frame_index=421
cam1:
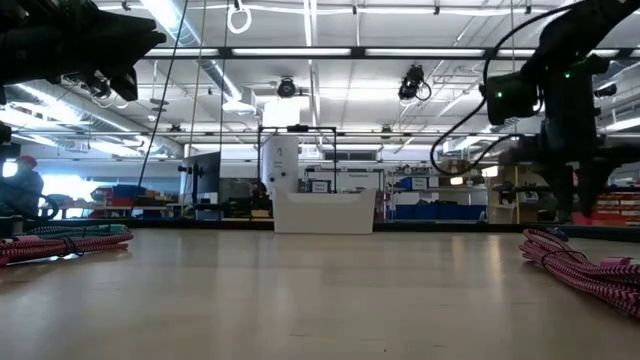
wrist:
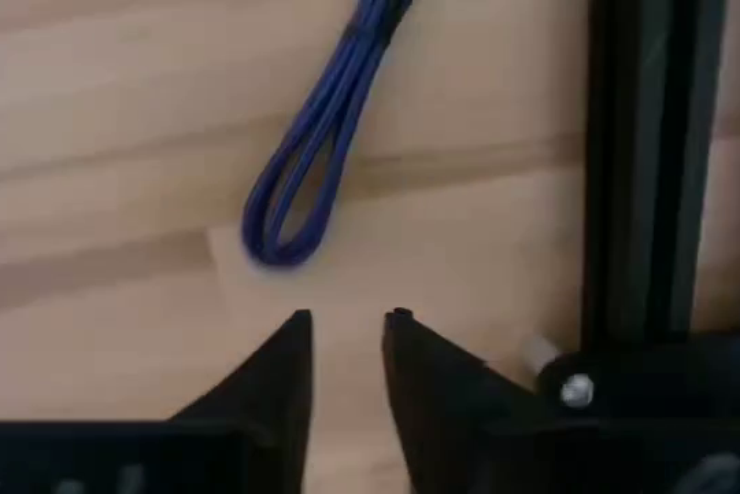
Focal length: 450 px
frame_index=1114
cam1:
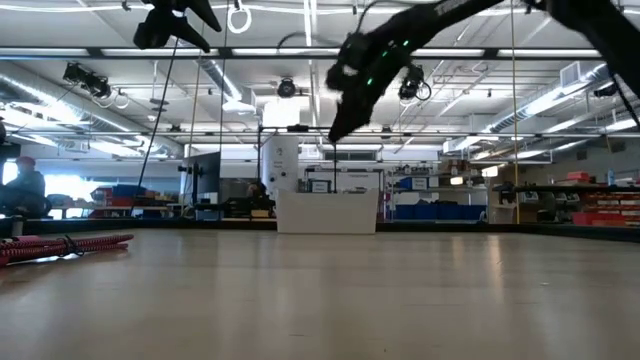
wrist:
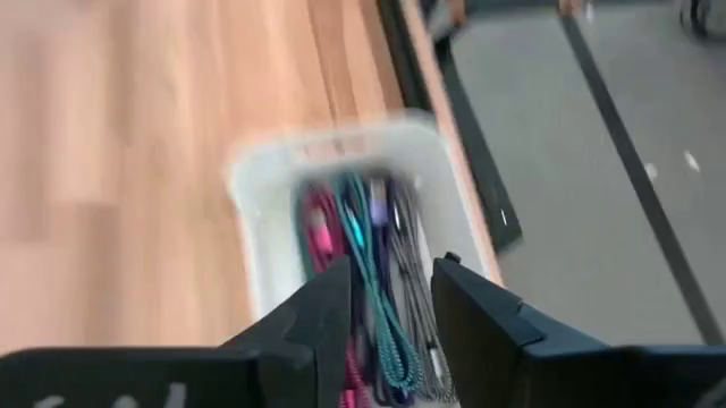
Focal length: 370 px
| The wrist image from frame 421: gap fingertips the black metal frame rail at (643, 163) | 10 cm. |
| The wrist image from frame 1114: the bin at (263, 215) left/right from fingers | Left: 8 cm. |
